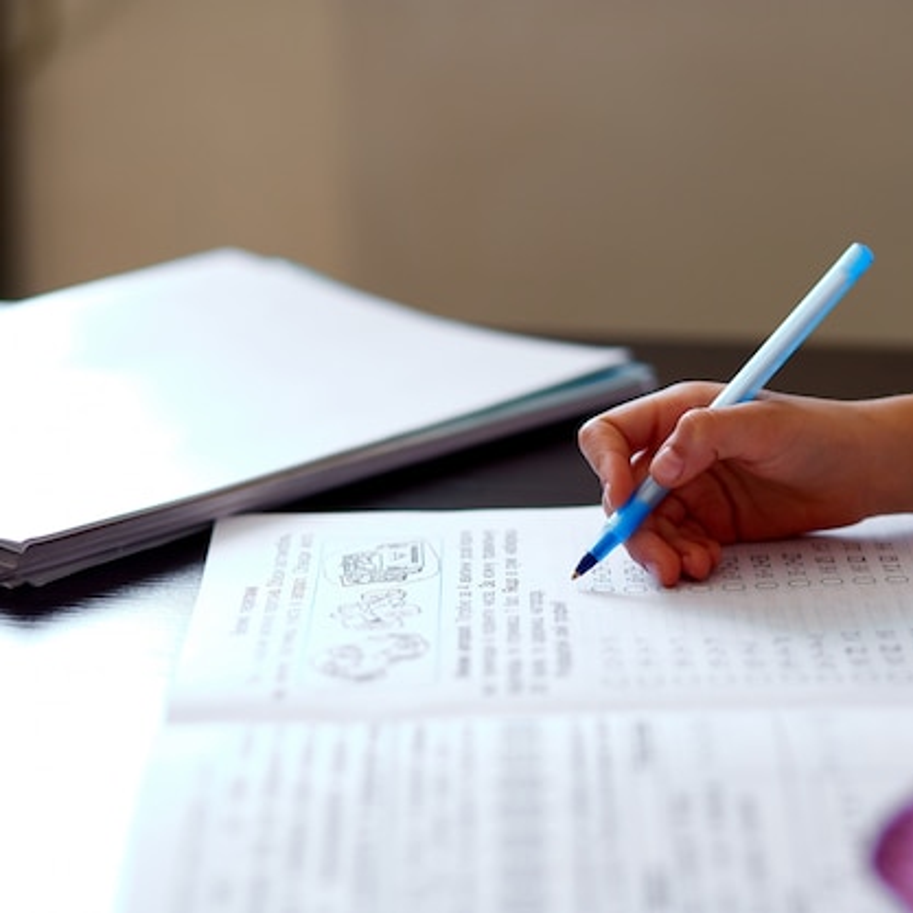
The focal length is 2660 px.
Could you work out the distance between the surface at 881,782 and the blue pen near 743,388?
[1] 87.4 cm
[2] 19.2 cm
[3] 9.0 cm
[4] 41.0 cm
2
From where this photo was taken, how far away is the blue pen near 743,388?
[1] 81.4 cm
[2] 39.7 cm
1
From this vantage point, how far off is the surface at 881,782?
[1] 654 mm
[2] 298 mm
1
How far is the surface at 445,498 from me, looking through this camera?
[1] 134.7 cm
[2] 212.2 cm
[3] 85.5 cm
3
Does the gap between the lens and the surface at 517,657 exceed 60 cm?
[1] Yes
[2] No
1
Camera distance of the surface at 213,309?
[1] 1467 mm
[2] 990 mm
2
